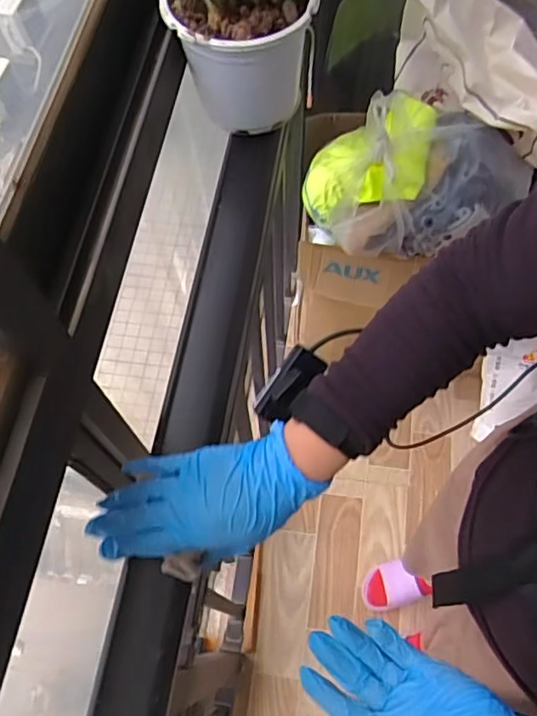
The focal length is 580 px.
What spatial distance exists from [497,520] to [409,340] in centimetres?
18.7

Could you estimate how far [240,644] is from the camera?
1.178 metres

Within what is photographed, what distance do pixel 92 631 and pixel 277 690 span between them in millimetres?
469

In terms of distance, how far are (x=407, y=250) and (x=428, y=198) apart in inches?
3.92

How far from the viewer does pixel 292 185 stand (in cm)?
126.2

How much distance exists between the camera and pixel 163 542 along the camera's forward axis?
0.444m

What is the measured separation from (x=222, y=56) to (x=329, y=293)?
639mm

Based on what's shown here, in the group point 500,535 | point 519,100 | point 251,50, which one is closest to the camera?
point 500,535

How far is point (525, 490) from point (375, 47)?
1147 mm

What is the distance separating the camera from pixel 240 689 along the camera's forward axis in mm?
1220

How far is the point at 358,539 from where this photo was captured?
1.343m

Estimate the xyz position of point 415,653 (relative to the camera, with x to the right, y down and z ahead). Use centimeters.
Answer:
(11.1, 22.3, 42.1)

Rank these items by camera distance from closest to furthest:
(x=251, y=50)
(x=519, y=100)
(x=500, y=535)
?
(x=500, y=535) < (x=251, y=50) < (x=519, y=100)

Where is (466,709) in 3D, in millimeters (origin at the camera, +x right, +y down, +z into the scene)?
(131, 231, 364)

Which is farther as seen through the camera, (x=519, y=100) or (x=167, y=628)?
(x=519, y=100)

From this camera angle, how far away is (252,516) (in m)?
0.435

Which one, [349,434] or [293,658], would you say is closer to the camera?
[349,434]

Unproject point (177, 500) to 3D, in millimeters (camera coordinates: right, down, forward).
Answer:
(-71, 111, 446)

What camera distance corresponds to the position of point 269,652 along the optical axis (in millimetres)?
1247

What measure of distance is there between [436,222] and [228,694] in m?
0.969

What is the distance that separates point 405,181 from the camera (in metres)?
0.944

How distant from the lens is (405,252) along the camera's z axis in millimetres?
1025
